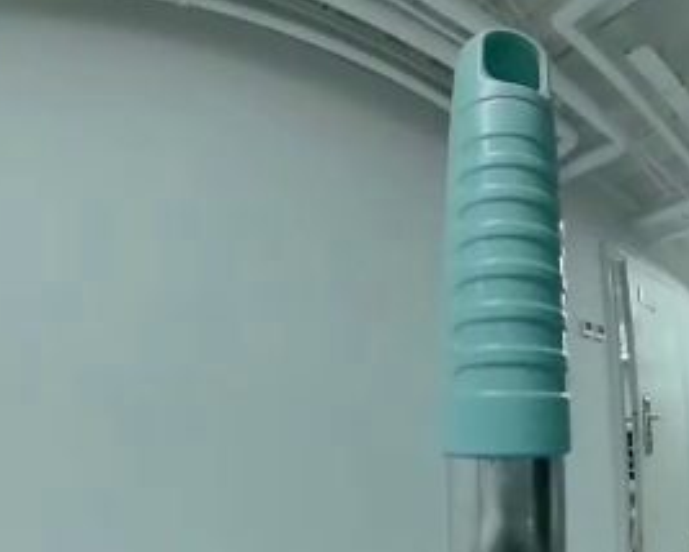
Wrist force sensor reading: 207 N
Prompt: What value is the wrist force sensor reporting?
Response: The wrist force sensor is reporting 207 N.

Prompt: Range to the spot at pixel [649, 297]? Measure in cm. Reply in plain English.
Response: I'd say 186.0 cm.

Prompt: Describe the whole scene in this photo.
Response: A teal ribbed handle on a shiny metal pole stands upright in front of a plain pale wall. White pipes run along the ceiling above. On the right there is a white door with a metal handle, with switches on the wall beside it.

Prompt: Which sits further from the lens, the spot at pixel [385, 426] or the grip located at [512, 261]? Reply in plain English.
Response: The spot at pixel [385, 426] is further away.

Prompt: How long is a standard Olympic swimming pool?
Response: 50 metres

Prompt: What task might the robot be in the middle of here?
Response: Possibly handling a cleaning tool

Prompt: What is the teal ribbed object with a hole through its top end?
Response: It is the plastic grip at the end of a metal pole, like that of a mop or broom.

